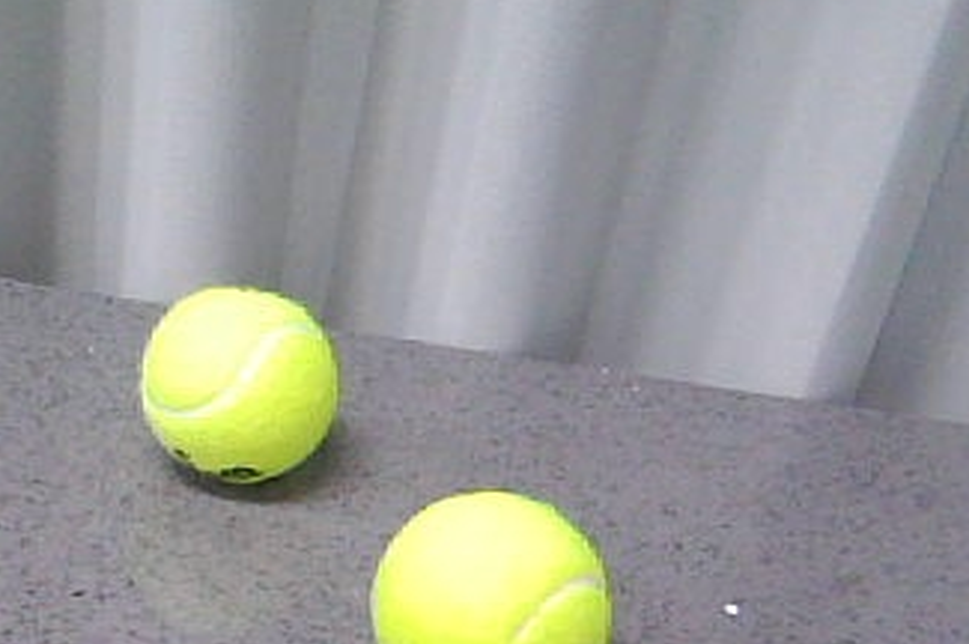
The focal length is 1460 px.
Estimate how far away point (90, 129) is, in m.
0.601
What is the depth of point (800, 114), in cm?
58.7
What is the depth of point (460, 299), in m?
0.625
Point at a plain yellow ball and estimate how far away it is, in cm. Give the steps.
Pixel: (490, 600)
Endpoints: (371, 611), (609, 611)
Size in pixels = 609 - 371 = 238 px
True size ≈ 6.5 cm
Distance from the camera = focal length * true size / size in pixels = 1460 * 6.5 / 238 = 39.9 cm
